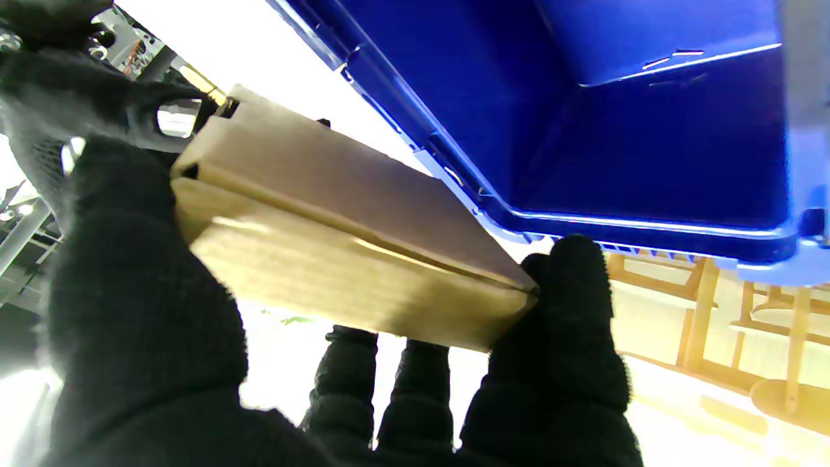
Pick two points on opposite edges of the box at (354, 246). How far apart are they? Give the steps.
True size ≈ 9.9 cm
Endpoints: (176, 162), (514, 322)
Apparent size = √((514 - 176)² + (322 - 162)²) = 374 px
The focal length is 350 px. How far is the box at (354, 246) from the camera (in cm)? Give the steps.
Distance from the camera = focal length × true size / apparent size = 350 × 9.9 / 374 = 9.3 cm
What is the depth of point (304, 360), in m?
0.74
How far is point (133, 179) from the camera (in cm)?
7.0
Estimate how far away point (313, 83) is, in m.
0.55
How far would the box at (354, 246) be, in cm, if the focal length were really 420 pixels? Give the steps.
Distance from the camera = focal length × true size / apparent size = 420 × 9.9 / 374 = 11.1 cm
